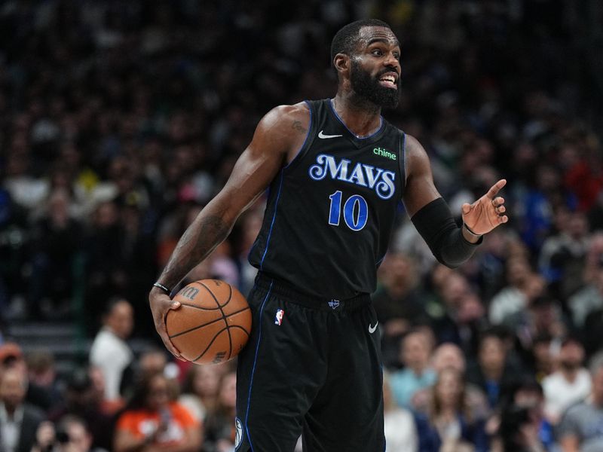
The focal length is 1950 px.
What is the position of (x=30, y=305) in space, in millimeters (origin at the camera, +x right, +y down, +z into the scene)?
(-2929, 860, 21112)

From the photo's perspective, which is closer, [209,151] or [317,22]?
[209,151]

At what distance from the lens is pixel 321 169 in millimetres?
8654

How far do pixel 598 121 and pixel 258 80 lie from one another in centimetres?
614

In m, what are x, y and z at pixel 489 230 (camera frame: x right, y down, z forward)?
(0.85, 0.02, 8.81)

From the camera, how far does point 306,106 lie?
8.92 m

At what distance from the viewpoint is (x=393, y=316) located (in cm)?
1929

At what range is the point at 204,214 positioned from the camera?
8.75 m

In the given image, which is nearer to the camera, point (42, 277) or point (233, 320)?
point (233, 320)

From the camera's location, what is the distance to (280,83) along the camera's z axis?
2737 cm

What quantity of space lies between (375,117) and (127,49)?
18.9 meters

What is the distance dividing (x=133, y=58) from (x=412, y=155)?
60.7 feet

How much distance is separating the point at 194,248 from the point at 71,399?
7758mm

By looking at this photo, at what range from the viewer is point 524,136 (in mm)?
27366

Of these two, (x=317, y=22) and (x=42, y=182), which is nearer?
(x=42, y=182)

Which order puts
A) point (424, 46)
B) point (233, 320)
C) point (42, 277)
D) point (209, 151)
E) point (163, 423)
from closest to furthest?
point (233, 320), point (163, 423), point (42, 277), point (209, 151), point (424, 46)

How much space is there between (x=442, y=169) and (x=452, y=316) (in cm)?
553

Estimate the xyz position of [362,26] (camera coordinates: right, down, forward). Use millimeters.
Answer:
(281, -910, 8918)

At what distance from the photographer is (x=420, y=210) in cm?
925

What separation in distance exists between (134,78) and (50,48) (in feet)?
5.10

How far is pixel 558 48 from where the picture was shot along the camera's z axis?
103 ft

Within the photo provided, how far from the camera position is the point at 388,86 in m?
8.73

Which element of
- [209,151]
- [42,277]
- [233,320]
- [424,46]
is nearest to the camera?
[233,320]
